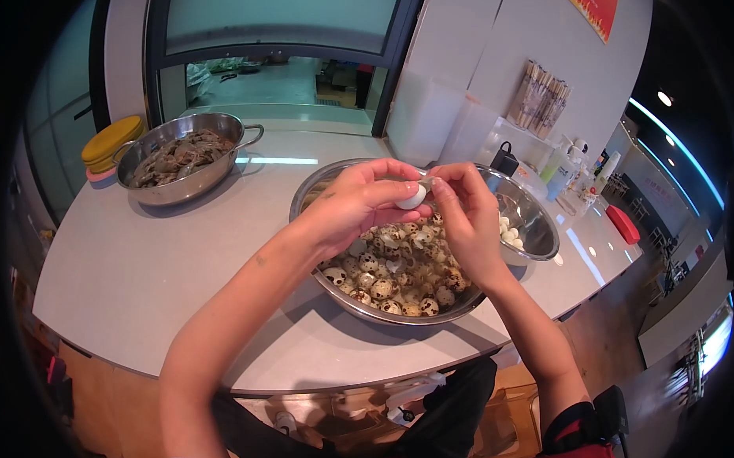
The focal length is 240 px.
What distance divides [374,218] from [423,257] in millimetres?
135

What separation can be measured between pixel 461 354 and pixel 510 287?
0.478 feet

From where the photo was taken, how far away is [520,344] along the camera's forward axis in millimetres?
228

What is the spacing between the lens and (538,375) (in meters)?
0.22

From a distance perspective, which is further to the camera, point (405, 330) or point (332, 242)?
point (405, 330)

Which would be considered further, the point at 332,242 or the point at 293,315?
the point at 293,315

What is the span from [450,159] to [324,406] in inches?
40.14

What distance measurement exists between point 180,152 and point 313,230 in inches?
16.10

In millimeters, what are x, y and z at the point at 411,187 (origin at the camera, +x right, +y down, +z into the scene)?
(39, -36, 208)

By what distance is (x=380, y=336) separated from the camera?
0.961 ft

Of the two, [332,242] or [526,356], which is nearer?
[332,242]

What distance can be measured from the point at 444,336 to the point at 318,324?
0.17m

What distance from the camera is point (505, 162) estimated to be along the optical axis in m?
0.53

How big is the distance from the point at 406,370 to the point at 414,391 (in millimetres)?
342

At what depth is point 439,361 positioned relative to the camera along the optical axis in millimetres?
279

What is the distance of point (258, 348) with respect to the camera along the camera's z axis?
242mm

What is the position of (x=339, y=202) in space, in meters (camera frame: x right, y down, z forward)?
(-0.021, -0.021, 0.188)

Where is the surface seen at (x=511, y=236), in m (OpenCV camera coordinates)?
(0.324, 0.017, 0.475)

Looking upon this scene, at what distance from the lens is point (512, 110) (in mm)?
626

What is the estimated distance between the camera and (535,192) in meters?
0.65

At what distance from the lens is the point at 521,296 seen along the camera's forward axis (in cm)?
20.8
